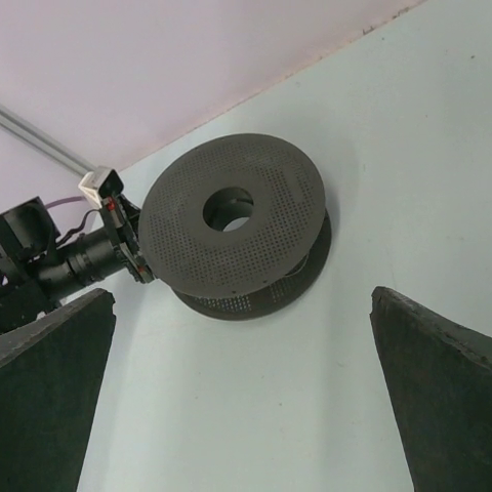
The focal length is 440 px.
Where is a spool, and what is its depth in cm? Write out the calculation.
Position in the image: (244, 246)
Edges: (140, 244), (326, 211)
Span in pixels = sqrt((326 - 140)**2 + (244 - 211)**2) = 189 px
Actual span ~ 20.2 cm
Depth = focal length * actual span / span in pixels = 440 * 20.2 / 189 = 47.0 cm
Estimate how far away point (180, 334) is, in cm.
57.4
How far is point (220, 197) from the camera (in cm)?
47.7
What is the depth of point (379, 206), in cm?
45.7
